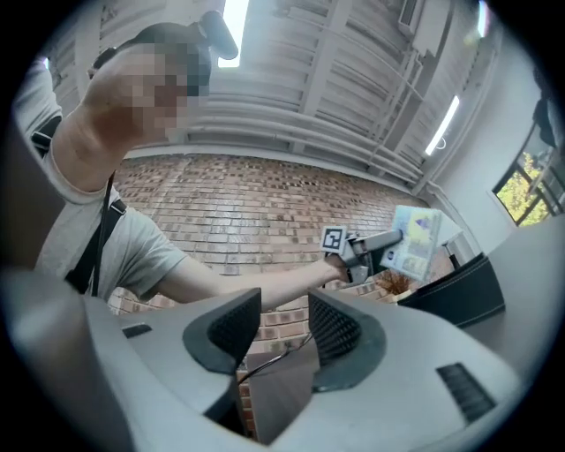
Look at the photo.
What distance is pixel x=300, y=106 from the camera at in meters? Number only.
1.31
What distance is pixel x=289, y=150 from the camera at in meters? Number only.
1.62
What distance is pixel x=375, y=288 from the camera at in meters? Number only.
0.67
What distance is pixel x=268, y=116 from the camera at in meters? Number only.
1.23
